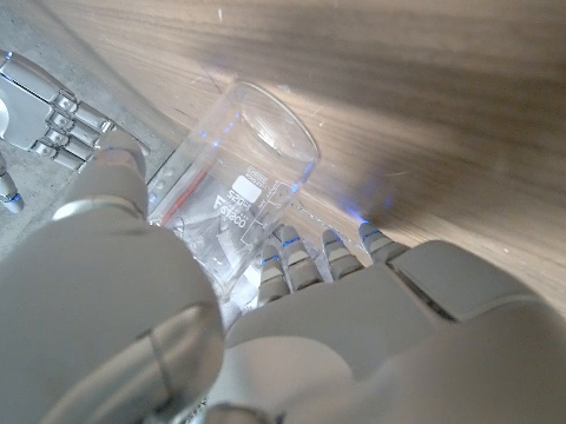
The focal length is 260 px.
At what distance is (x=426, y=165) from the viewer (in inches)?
3.91

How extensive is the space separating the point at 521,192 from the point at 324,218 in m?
0.22

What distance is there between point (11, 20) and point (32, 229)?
0.47 m

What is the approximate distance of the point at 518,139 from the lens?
6.5 cm

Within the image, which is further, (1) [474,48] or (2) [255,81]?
(2) [255,81]

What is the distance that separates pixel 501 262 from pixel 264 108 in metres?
0.14

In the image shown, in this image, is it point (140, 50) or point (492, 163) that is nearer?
point (492, 163)

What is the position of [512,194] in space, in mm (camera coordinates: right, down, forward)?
(76, -5, 81)

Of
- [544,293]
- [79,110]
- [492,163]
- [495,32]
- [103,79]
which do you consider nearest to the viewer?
[495,32]

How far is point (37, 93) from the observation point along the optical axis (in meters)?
0.33

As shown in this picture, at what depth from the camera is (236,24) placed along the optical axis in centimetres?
11.1

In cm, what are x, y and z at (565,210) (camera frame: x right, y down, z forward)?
(8.4, 0.0, 7.2)

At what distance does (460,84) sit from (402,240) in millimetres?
138

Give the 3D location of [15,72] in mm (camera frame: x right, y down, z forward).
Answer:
(-284, -137, 311)

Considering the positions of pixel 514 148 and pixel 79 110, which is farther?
pixel 79 110

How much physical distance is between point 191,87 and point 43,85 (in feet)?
0.75

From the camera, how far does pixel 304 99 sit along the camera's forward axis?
121mm

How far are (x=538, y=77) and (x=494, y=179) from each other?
38 mm

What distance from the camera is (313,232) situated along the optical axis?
0.44 meters

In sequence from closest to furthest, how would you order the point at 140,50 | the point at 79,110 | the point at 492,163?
the point at 492,163 → the point at 140,50 → the point at 79,110

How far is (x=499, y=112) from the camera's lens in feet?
0.21

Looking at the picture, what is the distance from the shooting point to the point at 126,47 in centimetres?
25.3

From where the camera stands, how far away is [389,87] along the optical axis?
0.268ft
